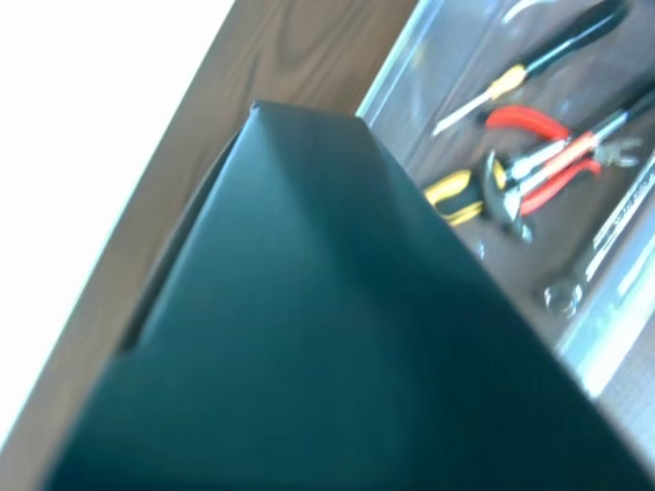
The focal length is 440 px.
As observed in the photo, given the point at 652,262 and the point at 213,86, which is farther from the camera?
the point at 213,86

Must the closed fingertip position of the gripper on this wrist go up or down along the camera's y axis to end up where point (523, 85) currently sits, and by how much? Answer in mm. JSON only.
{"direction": "up", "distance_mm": 155}

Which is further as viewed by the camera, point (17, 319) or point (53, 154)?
point (17, 319)

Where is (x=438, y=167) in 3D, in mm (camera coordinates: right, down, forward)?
(87, -62, 354)

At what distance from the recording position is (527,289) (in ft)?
1.042

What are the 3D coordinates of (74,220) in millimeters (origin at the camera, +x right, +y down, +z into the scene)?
(-251, -25, 427)

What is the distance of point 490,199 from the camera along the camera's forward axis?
0.335m

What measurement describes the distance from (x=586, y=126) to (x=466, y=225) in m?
0.106

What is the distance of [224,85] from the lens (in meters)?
0.457

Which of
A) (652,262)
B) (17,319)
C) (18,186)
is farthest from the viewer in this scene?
(17,319)

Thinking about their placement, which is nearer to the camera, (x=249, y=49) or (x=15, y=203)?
(x=15, y=203)

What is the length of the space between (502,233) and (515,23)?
167 millimetres

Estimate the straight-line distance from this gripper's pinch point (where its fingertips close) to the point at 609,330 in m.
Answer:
0.276

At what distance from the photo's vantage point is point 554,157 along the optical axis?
32.0 centimetres

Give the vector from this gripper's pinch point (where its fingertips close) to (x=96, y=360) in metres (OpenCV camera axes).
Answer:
(-0.245, 0.091, 0.371)

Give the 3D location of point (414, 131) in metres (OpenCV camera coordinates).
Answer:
(0.070, -0.093, 0.364)

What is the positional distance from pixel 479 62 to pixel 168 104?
30.3 cm

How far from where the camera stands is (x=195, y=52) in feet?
1.491

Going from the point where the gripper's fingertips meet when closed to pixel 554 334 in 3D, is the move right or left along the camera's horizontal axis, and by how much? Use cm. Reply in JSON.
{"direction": "right", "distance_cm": 16.0}

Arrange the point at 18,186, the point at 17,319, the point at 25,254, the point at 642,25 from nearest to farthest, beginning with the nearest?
the point at 642,25 → the point at 18,186 → the point at 25,254 → the point at 17,319

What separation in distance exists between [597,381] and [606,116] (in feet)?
0.592

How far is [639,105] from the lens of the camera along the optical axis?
1.004 feet

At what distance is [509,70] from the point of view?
1.132ft

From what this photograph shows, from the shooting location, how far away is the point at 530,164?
322 mm

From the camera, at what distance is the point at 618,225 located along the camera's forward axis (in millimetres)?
302

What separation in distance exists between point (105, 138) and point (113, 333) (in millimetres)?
203

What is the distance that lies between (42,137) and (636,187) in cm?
45.5
